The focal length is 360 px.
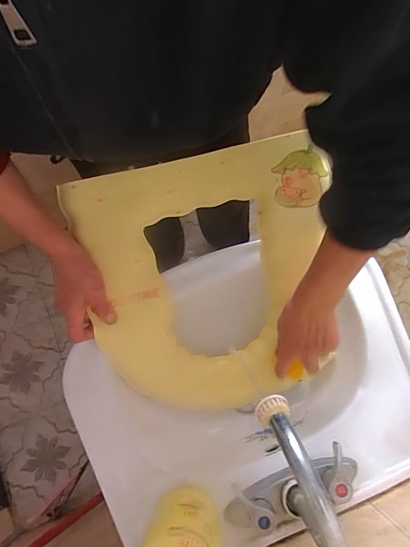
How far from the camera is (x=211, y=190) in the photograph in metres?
0.494

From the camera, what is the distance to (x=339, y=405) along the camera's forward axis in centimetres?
53.0

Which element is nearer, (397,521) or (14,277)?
(397,521)

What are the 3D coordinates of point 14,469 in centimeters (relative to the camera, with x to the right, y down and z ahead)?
(-59.8, 61.7, 112.7)

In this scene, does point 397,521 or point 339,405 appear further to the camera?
point 339,405

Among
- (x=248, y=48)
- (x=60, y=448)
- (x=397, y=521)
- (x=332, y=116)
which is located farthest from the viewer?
(x=60, y=448)

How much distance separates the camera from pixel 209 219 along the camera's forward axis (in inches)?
42.84

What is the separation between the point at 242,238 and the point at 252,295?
54.4 cm

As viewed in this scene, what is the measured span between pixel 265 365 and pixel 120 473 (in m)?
0.261

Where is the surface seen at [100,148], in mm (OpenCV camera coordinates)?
(-95, -113, 324)

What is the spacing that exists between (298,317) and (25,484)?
1.109 metres

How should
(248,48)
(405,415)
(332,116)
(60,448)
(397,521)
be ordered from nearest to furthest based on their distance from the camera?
(248,48), (332,116), (397,521), (405,415), (60,448)

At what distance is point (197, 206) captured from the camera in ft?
1.661

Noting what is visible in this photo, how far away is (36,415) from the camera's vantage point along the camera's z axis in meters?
1.176

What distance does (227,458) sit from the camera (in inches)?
21.75

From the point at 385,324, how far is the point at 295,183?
0.252 metres

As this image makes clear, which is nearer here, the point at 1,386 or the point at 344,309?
the point at 344,309

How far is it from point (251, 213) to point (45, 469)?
1.035 m

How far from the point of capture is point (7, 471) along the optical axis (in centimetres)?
112.6

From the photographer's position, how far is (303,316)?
1.562 ft

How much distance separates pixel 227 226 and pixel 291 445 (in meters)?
0.872

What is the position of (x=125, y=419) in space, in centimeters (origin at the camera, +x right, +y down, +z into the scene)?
(-11.6, 21.3, 52.4)

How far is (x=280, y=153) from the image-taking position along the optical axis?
46.9cm
